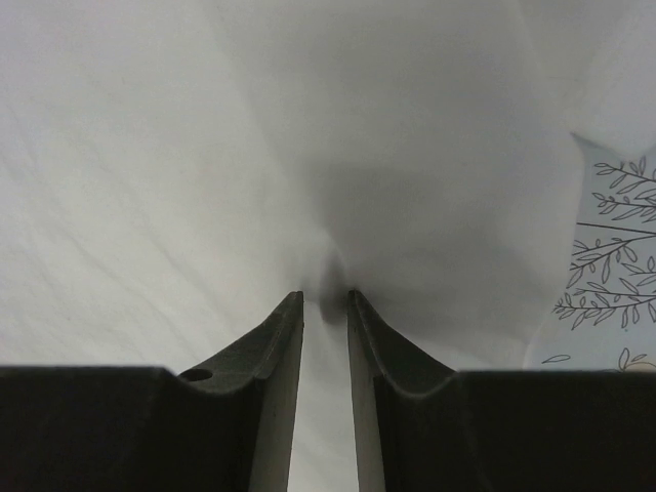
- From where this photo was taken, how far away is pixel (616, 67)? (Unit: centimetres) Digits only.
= 9.1
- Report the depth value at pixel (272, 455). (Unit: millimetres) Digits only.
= 76
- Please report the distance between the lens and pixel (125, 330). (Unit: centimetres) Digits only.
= 21.4
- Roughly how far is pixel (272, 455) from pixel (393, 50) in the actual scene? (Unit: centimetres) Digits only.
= 10.1
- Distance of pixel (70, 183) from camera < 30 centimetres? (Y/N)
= Y.
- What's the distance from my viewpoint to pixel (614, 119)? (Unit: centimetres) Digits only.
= 9.7
